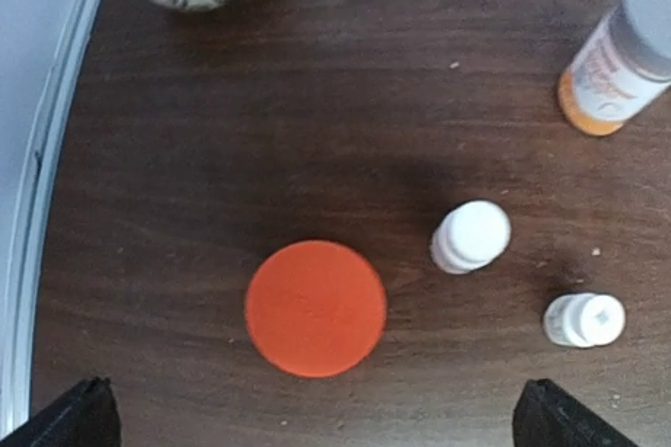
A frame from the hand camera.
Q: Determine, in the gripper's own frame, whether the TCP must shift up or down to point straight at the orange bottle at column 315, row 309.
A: down
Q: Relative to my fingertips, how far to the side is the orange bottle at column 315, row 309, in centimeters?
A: left: 0.1
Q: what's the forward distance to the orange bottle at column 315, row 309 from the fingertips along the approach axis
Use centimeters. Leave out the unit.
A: 7.5
